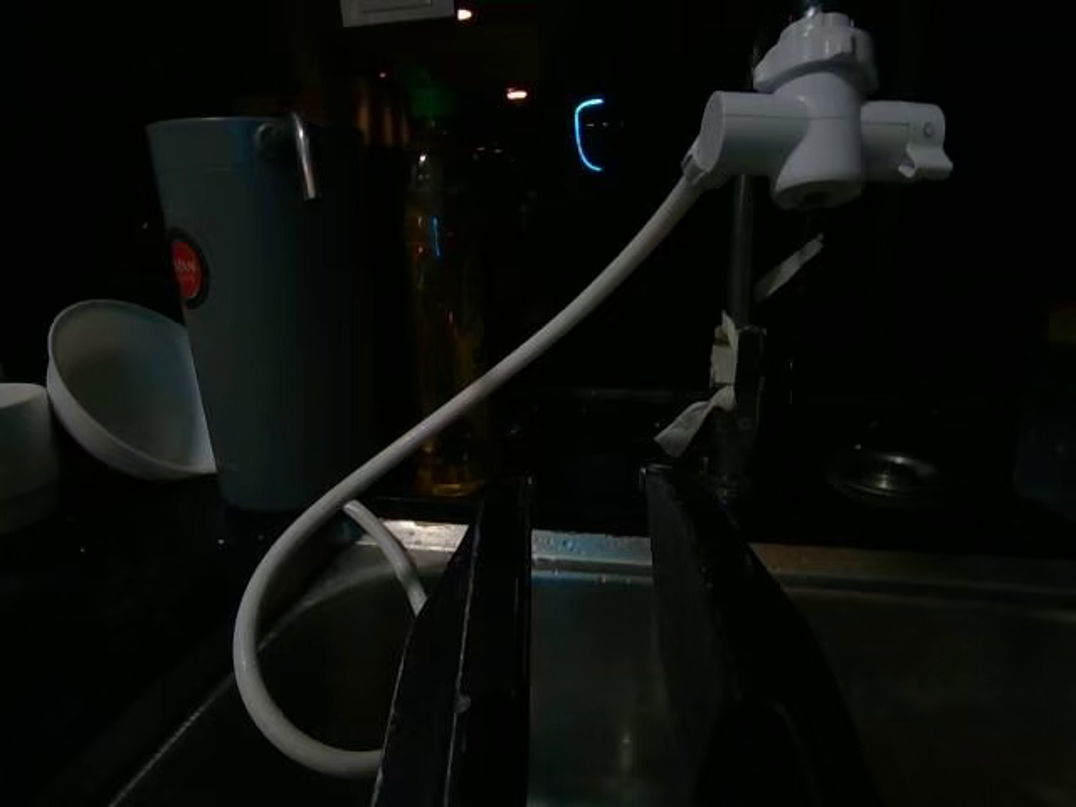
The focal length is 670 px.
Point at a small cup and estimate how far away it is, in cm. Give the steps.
Position in the image: (27, 449)
Endpoints: (29, 384), (29, 523)
Size in pixels = 523 - 384 = 139 px
True size: about 8.8 cm
Depth = focal length * true size / size in pixels = 670 * 8.8 / 139 = 42.4 cm
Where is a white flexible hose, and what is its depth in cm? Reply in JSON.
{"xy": [300, 747], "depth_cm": 28.8}
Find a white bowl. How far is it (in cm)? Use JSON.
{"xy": [121, 382], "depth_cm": 48.6}
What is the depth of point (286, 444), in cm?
42.1
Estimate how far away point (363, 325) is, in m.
0.436
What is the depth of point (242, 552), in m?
0.394
